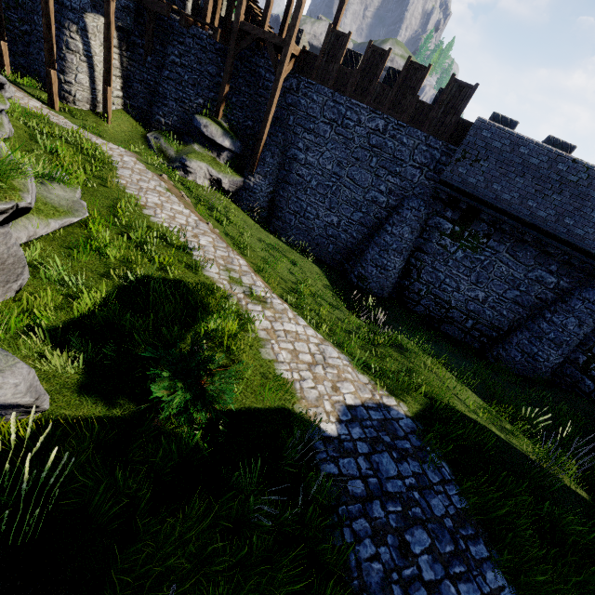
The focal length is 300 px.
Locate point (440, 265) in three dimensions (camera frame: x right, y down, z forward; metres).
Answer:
(7.26, -1.63, 15.14)

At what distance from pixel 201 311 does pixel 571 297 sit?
50.1 ft

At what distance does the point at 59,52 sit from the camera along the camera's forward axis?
14656 mm

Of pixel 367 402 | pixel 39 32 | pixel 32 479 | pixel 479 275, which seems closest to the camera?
pixel 32 479

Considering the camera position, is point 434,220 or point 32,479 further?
point 434,220

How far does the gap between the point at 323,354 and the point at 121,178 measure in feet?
30.7

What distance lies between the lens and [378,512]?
464 centimetres

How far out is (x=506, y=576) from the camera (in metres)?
4.42

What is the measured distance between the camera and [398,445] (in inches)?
229

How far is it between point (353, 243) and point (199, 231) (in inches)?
377

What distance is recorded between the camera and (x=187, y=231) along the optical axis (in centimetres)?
928

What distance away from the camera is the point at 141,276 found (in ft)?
22.3

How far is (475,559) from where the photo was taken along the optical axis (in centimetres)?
462

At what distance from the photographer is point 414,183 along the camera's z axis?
1434 cm

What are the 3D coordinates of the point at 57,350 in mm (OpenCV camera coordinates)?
(-3572, 781, 4422)

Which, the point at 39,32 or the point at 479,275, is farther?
the point at 39,32

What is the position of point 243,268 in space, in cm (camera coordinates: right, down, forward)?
(-163, -88, 889)

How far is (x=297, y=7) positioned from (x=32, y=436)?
1720 centimetres

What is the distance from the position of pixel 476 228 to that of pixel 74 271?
1512 centimetres

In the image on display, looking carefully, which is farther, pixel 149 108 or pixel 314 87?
pixel 149 108

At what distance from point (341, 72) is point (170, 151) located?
31.4 ft

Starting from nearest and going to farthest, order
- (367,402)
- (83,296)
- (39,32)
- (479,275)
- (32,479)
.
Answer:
(32,479)
(83,296)
(367,402)
(479,275)
(39,32)

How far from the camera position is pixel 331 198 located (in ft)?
53.6
